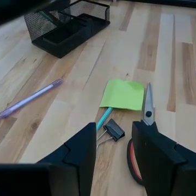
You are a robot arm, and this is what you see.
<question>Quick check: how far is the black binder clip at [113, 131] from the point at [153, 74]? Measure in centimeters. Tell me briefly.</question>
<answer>approx 17.2 cm</answer>
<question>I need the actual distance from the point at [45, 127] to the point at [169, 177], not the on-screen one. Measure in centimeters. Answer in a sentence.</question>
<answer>The distance is about 26.2 cm.</answer>
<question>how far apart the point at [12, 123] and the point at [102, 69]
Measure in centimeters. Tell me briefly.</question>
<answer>About 21.0 cm.</answer>
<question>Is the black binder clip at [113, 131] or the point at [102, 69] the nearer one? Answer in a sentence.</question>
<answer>The black binder clip at [113, 131] is in front.</answer>
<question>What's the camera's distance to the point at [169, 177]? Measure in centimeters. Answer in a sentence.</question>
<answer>The depth is 6.2 cm.</answer>
